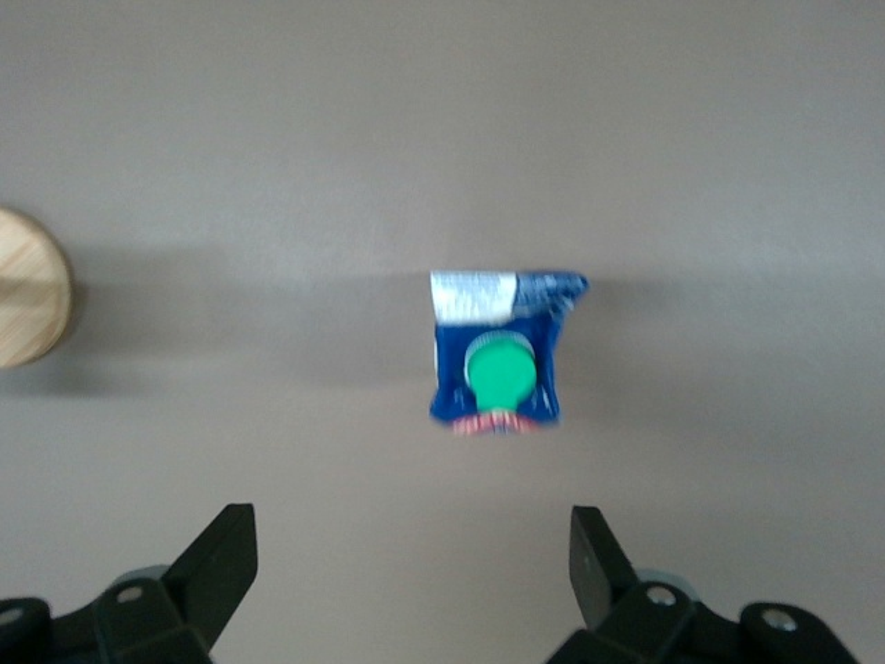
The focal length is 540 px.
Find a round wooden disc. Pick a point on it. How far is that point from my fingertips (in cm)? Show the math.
Where the fingertips would meet: at (413, 540), depth ≈ 16.4 cm
Round wooden disc: at (25, 288), depth ≈ 42.4 cm
Forward = object depth - fingertip depth = 42.4 - 16.4 = 26.0 cm
Right of the fingertips ≈ -32.6 cm
Down from the fingertips ≈ -10.2 cm
Total distance = sqrt(forward^2 + right^2 + down^2) = sqrt(26.0^2 + (-32.6)^2 + (-10.2)^2) = 42.9 cm
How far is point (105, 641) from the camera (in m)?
0.093
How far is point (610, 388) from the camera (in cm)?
43.5
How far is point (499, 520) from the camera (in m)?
0.450
